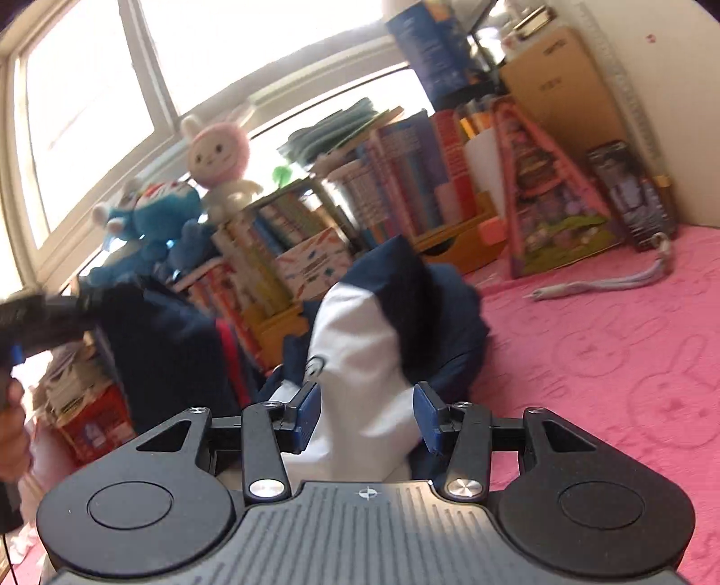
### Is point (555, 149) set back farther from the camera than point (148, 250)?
no

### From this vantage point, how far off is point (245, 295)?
approximately 63.1 cm

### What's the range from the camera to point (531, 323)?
approximately 32.6 cm

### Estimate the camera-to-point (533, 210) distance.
approximately 39.8 cm

